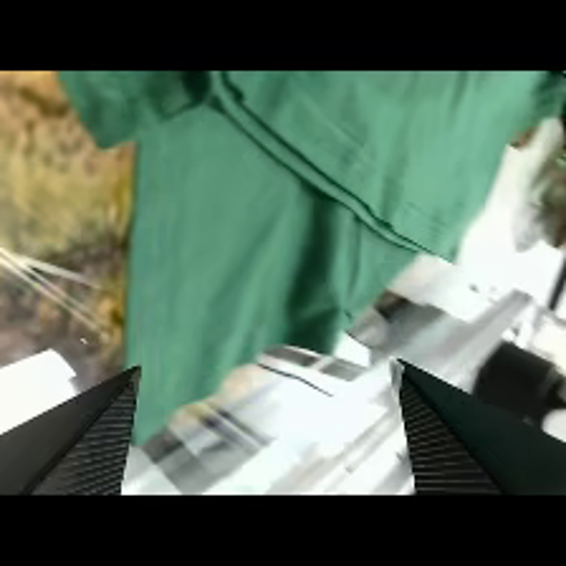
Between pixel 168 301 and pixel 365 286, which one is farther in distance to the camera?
pixel 365 286

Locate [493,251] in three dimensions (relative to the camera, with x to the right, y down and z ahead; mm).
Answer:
(241, -44, 636)

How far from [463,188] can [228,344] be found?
0.830 ft

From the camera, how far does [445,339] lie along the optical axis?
2.068 ft

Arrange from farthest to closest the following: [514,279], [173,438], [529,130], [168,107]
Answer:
[514,279] → [529,130] → [173,438] → [168,107]

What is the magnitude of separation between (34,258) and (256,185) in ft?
0.35

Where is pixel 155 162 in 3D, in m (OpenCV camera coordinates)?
(-0.039, -0.048, 0.221)

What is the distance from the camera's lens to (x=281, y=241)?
312mm

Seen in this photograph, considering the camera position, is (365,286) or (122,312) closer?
(122,312)

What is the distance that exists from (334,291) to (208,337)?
93 mm

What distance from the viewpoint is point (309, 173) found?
0.976 feet

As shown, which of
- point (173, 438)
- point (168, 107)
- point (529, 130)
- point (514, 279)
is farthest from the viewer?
point (514, 279)

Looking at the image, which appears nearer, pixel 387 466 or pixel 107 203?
pixel 107 203

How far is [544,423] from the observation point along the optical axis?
0.70 meters

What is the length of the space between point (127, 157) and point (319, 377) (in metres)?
0.25

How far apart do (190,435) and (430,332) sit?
310 millimetres

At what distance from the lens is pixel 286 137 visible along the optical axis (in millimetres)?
272

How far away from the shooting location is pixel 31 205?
19.8 centimetres

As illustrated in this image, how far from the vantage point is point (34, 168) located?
19.2 centimetres

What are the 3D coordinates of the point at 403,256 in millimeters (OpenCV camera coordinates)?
(102, -27, 443)

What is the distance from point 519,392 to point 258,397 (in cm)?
45.0

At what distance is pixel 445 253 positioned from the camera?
494 millimetres

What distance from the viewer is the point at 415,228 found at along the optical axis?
0.43 m
